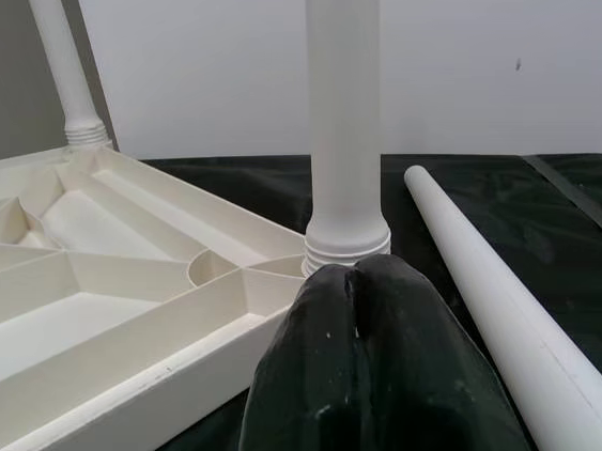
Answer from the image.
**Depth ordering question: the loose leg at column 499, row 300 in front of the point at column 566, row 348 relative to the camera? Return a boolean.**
False

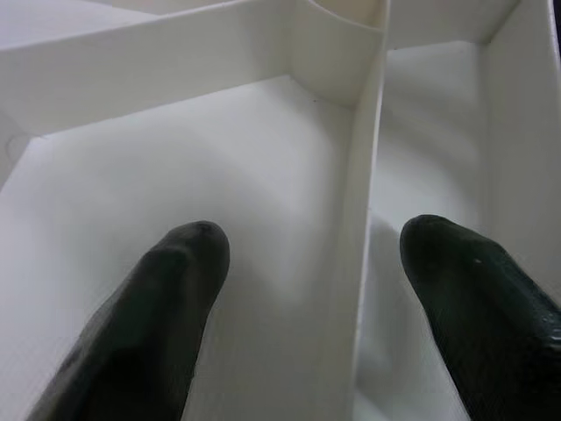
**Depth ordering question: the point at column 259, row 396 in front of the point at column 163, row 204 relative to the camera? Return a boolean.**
True

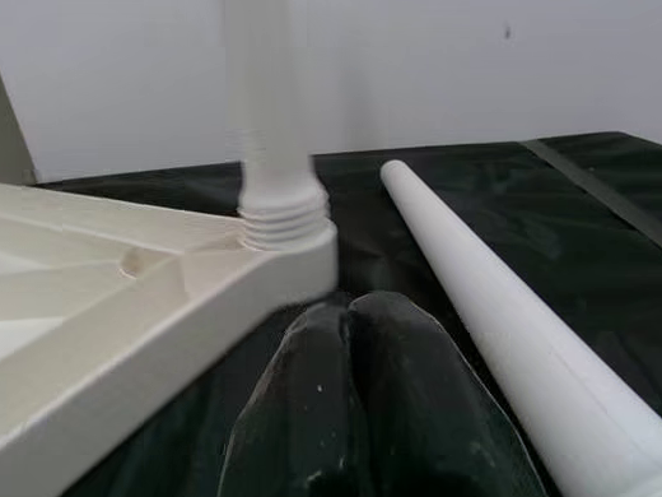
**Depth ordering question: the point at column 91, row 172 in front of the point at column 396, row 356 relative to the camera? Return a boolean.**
False

